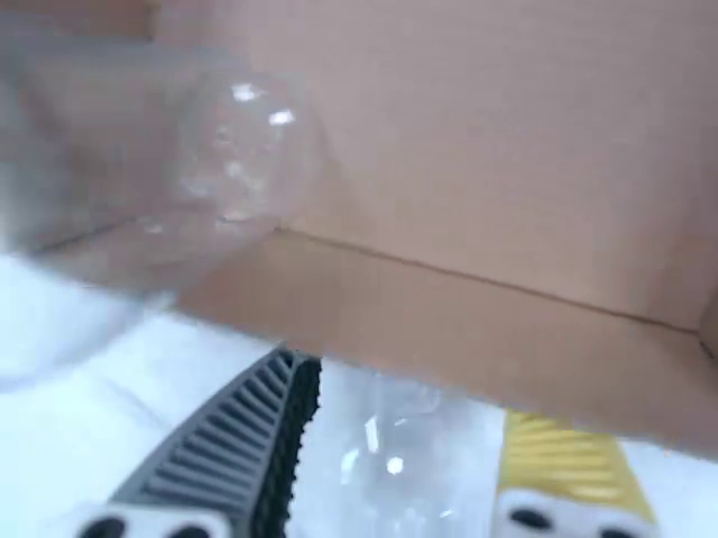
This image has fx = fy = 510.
I'd like the distance from the camera to pixel <527, 502>. -> ~76 millimeters
Is pixel <17, 391> or pixel <201, 225> the nearer one? -> Pixel <201, 225>
From this vantage point, how far off is pixel <450, 39>? -> ~114 millimeters
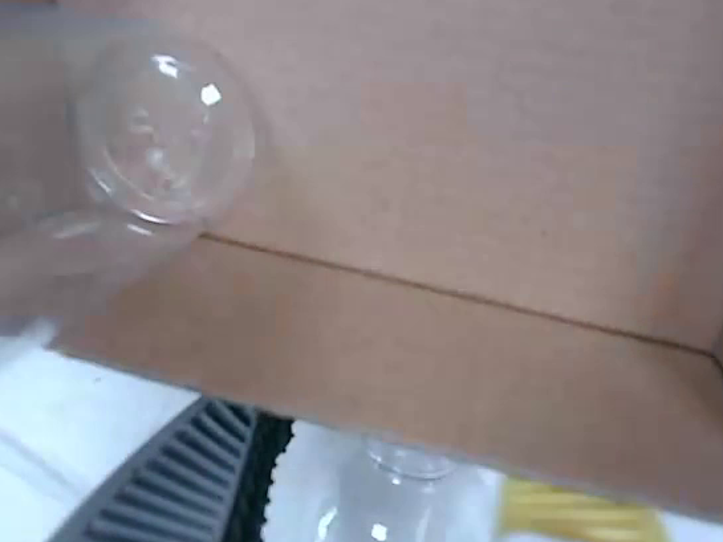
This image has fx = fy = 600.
I'd like the distance from the camera to pixel <658, 428>. -> ~96 millimeters
From this vantage point, how far off is pixel <638, 441>? -> ~92 millimeters
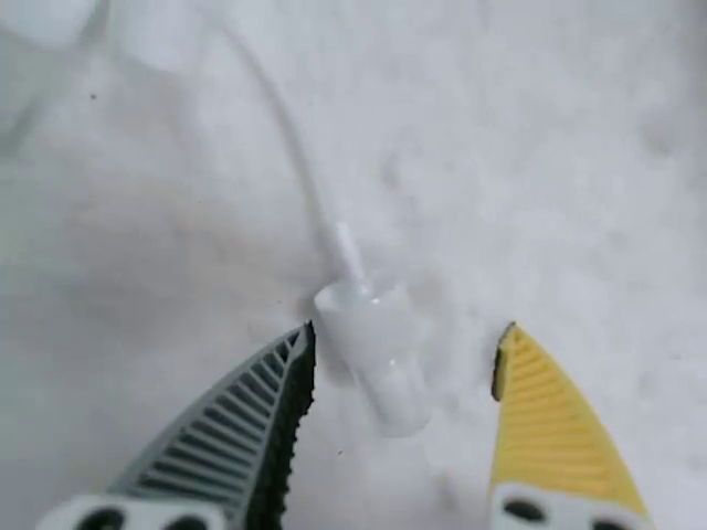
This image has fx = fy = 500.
I'd like the distance from the camera to pixel <657, 104>. -> ~120 millimeters
From this vantage point, how far off is pixel <117, 438>? -> ~158 millimeters
